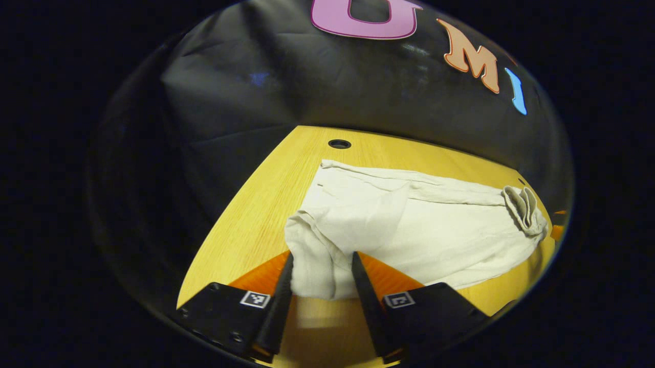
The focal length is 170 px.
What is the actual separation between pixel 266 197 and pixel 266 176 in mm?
59

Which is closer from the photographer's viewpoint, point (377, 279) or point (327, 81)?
point (377, 279)

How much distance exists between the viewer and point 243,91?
0.345 m

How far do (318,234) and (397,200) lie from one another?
12.2cm

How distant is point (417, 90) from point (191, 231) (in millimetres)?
931

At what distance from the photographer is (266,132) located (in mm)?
464

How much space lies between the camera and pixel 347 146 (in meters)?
0.380

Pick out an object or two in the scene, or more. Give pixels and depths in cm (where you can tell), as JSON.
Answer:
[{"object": "table", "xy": [245, 224], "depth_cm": 17.4}, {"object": "waistband", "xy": [522, 207]}]

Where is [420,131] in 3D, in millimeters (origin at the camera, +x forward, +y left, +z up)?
(441, -302, 208)

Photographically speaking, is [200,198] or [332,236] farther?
[200,198]

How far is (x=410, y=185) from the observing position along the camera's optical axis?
0.796 ft

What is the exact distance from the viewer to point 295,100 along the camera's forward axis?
40.6 cm

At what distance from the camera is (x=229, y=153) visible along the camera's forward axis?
473 mm

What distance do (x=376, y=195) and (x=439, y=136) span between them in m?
0.433

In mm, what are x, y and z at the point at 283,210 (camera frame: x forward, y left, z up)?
(200, 56, -33)

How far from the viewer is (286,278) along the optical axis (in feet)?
0.311

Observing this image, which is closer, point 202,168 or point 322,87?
point 322,87

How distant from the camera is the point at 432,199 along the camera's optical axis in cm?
22.0
